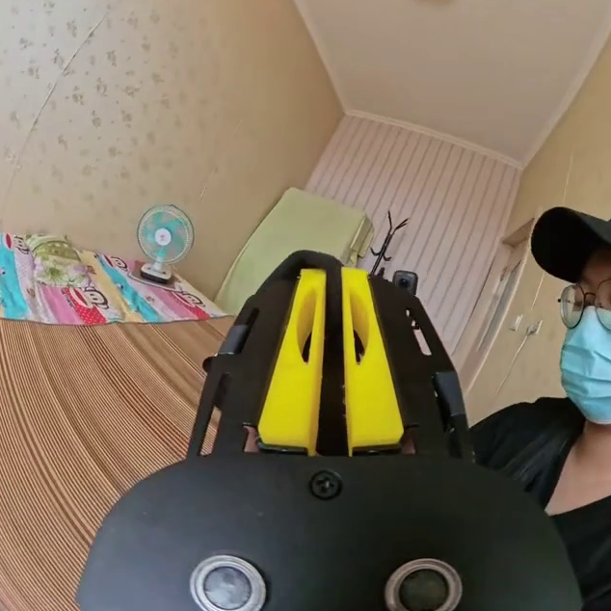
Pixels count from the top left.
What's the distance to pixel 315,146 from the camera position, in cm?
261.6 centimeters

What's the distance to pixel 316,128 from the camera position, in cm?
246.3 centimeters

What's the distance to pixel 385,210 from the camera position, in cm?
255.8 centimeters

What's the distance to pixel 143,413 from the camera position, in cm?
68.0 centimeters

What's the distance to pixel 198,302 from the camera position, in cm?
163.2 centimeters

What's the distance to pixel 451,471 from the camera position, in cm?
4.9 centimeters

